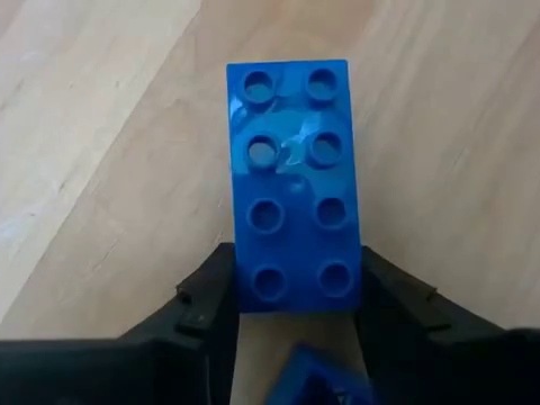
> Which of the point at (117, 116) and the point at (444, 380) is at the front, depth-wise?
point at (444, 380)
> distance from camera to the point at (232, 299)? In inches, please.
3.2
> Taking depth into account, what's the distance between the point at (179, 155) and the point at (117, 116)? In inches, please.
0.7
